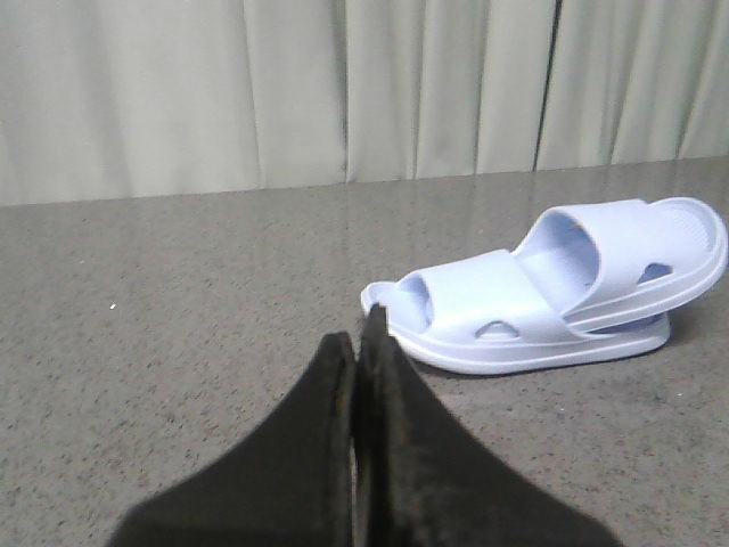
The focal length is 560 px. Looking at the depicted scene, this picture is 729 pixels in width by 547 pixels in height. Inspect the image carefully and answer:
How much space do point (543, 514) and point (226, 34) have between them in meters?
0.688

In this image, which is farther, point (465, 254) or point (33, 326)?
point (465, 254)

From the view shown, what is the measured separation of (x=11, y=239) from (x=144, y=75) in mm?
235

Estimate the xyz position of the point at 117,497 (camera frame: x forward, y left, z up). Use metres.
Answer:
(0.301, 0.132, -0.133)

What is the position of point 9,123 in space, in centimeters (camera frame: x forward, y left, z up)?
(64.6, 40.8, 14.3)

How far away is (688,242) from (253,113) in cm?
50.8

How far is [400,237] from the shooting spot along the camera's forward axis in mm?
618

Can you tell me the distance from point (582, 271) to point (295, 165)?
430 millimetres

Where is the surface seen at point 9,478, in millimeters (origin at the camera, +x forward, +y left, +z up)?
(311, 197, -127)

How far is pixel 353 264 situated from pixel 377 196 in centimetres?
20.5

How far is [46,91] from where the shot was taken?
64.3cm

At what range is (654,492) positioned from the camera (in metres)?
0.308

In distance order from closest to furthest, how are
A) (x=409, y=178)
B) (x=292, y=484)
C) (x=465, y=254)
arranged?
(x=292, y=484) → (x=465, y=254) → (x=409, y=178)

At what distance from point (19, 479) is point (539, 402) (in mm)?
314

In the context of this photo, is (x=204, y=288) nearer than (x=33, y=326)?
No

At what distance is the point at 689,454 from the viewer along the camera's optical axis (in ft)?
1.094

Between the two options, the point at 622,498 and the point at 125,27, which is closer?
the point at 622,498

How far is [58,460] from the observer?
1.059 ft

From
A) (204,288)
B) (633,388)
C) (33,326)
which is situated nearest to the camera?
(633,388)

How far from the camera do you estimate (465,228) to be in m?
0.645

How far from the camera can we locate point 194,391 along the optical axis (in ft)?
1.243

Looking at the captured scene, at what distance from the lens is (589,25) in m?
0.774

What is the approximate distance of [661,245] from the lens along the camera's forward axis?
0.404m
